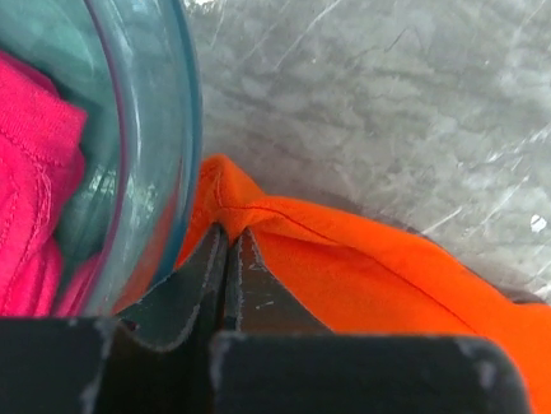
1. Check if the spot at pixel <488, 50> is closer to camera than the spot at pixel <48, 221>.
No
2. Say which is more distant from the camera: the spot at pixel <60, 330> or the spot at pixel <351, 131>.
The spot at pixel <351, 131>
3. I want the one farther from the camera, the spot at pixel <270, 391> or the spot at pixel <228, 310>.
The spot at pixel <228, 310>
4. Tell me if the spot at pixel <290, 315> is nearer to the camera than 6.3 centimetres.
No
5. Estimate how far the spot at pixel <228, 310> lies from the spot at pixel <270, 391> in the physical scene. Report lengths in cm. No need to be exact.
5 centimetres
6. Say how far the spot at pixel <488, 50> is from the spot at pixel <290, 315>. Report lengths in cm. No need to be exact.
14 centimetres
